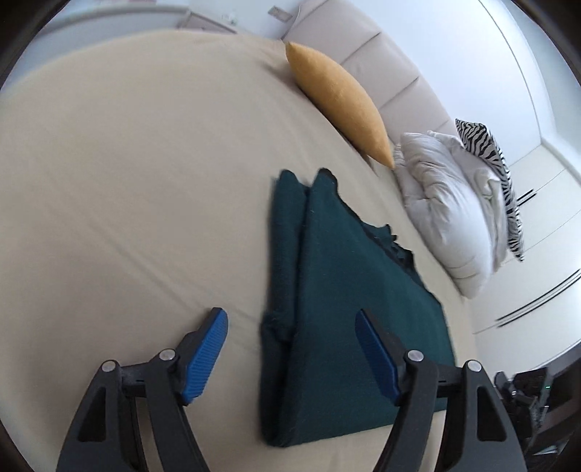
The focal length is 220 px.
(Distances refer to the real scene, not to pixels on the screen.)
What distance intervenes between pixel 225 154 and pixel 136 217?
107 mm

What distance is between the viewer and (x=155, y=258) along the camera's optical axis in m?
0.11

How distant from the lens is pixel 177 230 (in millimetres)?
125

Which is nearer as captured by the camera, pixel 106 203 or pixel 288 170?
pixel 106 203

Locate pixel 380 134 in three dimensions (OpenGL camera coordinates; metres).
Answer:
(0.238, 0.304, -0.504)

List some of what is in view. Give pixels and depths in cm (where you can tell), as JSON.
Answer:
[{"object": "bunched white duvet", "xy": [450, 218], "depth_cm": 50.9}, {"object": "zebra-striped pillow", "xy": [497, 171]}, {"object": "mustard yellow cushion", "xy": [337, 101], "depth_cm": 45.0}, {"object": "dark green garment", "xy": [345, 291], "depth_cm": 19.2}, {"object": "bed", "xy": [126, 188], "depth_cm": 10.9}]

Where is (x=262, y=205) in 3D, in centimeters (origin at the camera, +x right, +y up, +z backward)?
(-2.5, 3.6, -18.8)

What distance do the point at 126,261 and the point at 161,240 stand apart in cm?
2.6

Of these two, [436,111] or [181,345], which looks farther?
[436,111]

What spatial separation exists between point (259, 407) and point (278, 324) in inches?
2.22

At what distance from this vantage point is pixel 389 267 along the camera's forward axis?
298 mm

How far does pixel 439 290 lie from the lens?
52.1cm

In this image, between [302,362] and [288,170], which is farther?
[288,170]

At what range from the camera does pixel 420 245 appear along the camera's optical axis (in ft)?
1.78

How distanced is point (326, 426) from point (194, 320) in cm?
11.2

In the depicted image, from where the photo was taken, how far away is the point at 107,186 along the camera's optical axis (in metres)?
0.10

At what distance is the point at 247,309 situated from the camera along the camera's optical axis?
13.5cm

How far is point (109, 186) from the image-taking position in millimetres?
100
